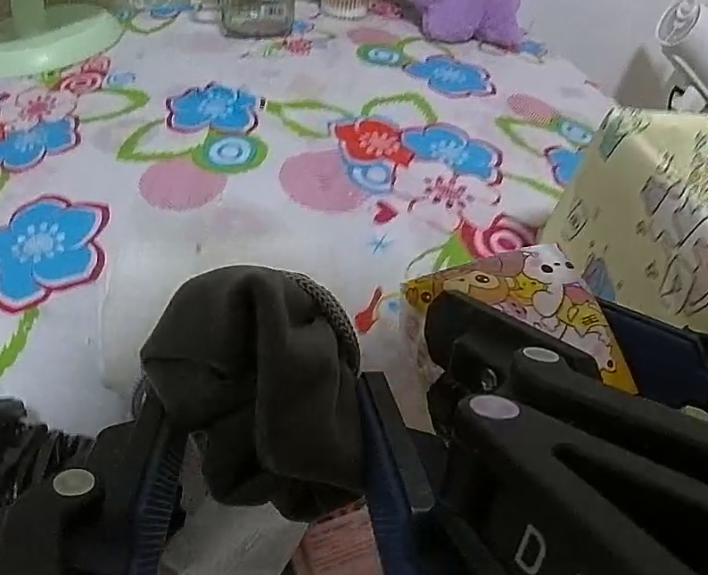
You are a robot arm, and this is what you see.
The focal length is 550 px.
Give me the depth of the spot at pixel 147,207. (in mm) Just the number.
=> 291
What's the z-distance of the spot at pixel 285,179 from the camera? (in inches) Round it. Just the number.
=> 13
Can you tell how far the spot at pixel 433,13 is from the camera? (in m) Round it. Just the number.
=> 0.52
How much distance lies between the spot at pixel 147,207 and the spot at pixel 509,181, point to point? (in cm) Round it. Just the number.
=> 23
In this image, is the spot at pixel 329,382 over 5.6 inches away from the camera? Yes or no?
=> no
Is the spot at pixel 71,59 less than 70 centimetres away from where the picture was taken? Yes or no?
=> yes
